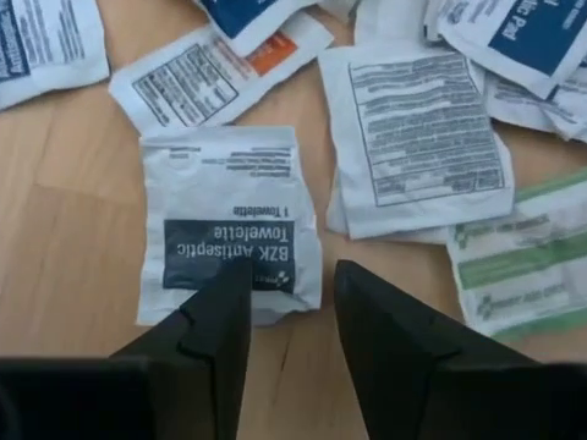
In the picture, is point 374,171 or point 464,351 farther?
point 374,171

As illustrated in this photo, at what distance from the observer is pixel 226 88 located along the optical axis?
0.384 ft

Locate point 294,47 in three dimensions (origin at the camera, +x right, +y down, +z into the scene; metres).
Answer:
(0.000, -0.052, 0.120)

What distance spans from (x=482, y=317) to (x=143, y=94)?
11.2cm

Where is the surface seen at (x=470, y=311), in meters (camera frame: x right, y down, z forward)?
(0.046, 0.024, 0.108)

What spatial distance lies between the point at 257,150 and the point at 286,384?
0.063 m

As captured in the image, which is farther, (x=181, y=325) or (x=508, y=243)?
(x=508, y=243)

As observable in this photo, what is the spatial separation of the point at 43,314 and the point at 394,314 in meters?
0.090

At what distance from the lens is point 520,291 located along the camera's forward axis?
0.362 ft

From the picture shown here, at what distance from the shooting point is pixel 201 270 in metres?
0.105

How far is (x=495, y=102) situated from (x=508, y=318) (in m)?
0.060

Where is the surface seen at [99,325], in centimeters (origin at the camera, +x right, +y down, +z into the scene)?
(-5.2, 2.8, 10.2)

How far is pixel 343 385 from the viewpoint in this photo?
105mm

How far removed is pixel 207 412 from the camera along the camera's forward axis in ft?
0.185

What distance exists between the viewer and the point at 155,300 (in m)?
0.103

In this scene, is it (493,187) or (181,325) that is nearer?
(181,325)

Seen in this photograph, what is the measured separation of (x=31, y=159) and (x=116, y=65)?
38 mm

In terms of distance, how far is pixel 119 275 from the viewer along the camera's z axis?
0.343 feet

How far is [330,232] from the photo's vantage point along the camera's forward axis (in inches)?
4.41

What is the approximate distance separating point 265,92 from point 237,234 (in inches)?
1.73

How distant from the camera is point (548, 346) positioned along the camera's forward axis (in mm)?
110
